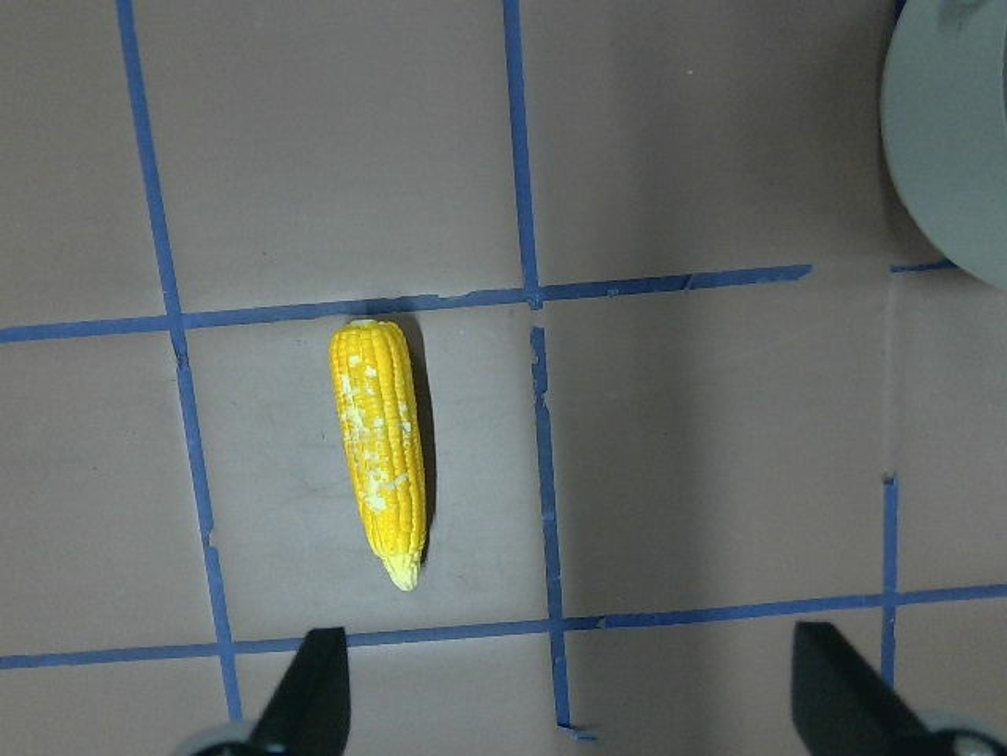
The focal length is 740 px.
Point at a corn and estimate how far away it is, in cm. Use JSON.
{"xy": [368, 353], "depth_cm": 44.0}
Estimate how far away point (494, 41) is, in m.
0.444
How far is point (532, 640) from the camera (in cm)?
52.3
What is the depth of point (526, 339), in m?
0.482
